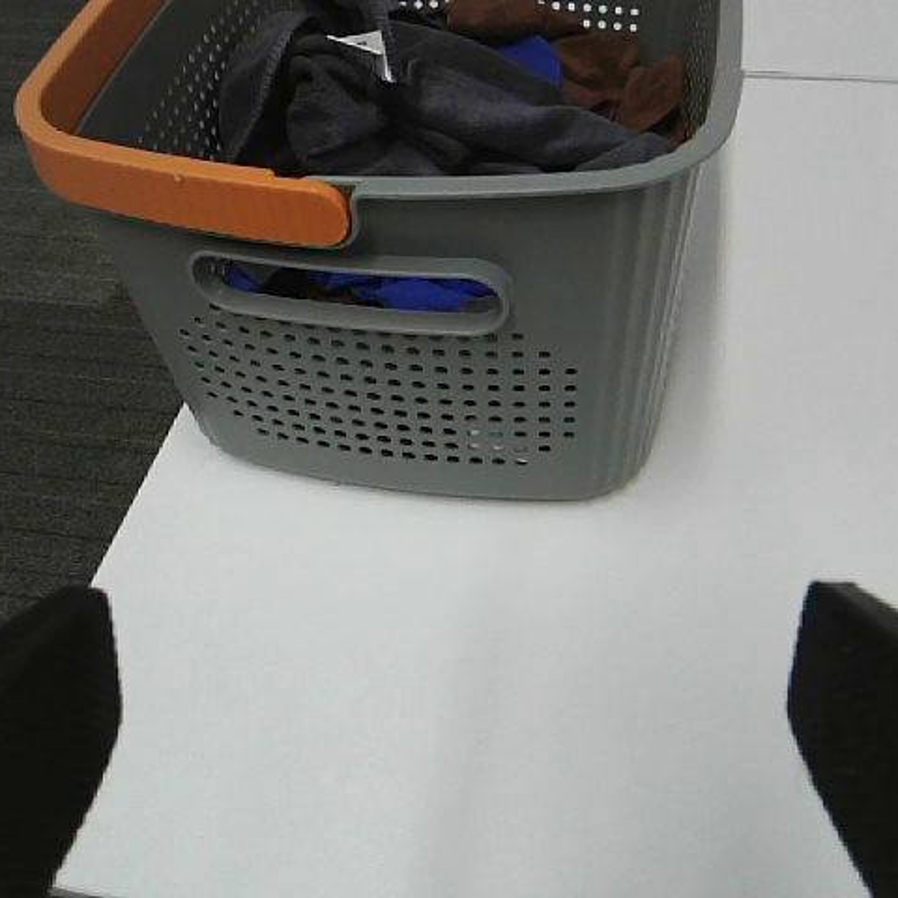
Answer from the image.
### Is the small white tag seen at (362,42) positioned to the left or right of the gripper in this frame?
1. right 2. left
2

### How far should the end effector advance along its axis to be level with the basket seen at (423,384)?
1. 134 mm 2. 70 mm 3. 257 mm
3

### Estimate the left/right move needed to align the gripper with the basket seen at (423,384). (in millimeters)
Left: 10 mm.

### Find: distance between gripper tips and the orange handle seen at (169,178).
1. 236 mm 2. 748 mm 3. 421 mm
1

